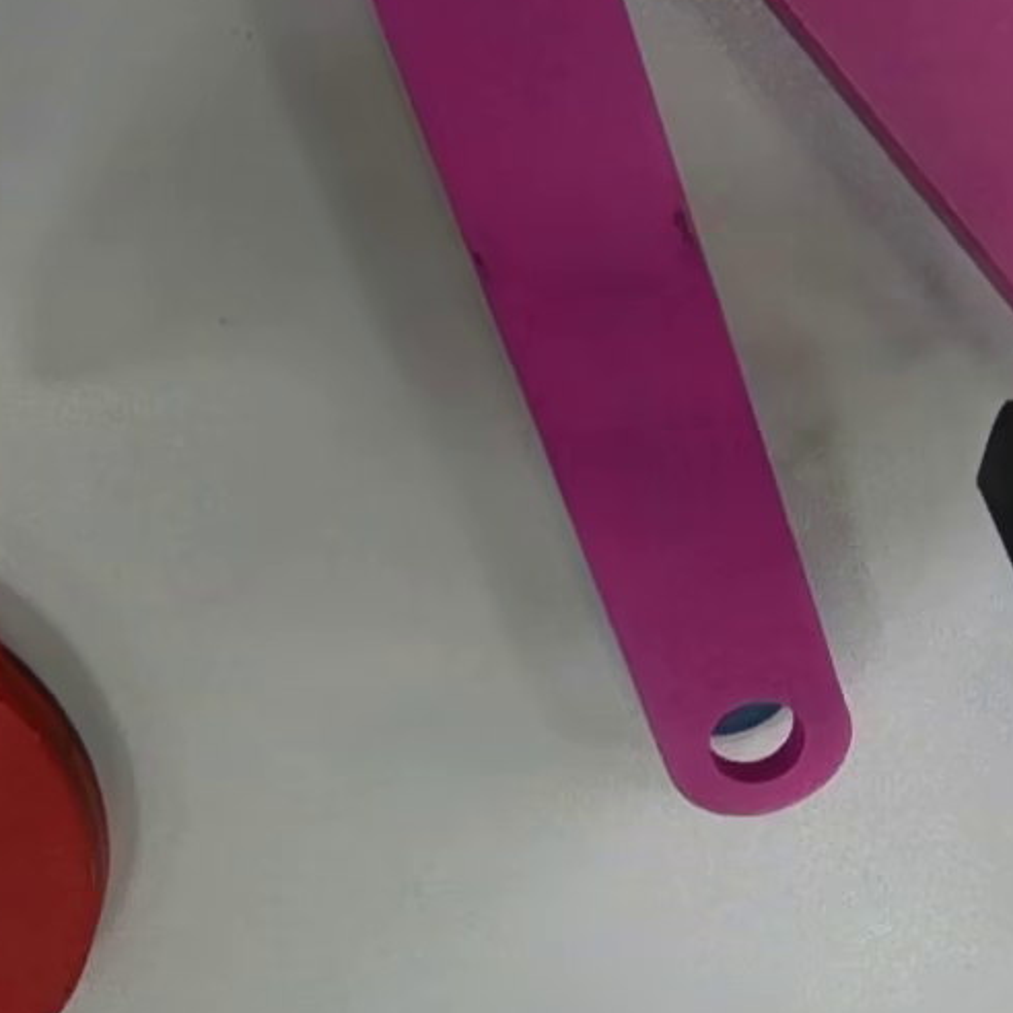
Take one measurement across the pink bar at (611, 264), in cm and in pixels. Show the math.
True size ≈ 1.9 cm
Endpoints: (491, 306), (695, 235)
Apparent size = √((695 - 491)² + (306 - 235)²) = 216 px
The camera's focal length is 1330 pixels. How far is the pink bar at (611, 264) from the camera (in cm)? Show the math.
Depth = focal length · true size / apparent size = 1330 · 1.9 / 216 = 11.7 cm
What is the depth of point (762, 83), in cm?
12.4
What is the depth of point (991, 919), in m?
0.16
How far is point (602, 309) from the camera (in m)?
0.12
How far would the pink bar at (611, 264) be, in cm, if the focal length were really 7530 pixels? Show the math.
Depth = focal length · true size / apparent size = 7530 · 1.9 / 216 = 66.2 cm
